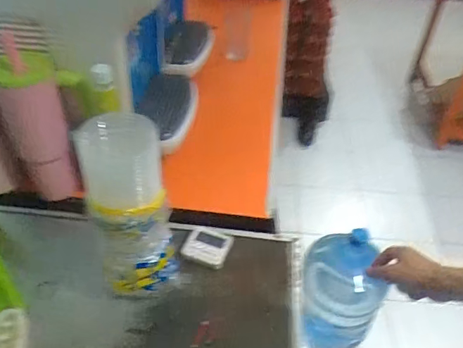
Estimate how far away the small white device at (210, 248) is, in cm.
75.1
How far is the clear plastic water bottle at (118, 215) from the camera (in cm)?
59.8
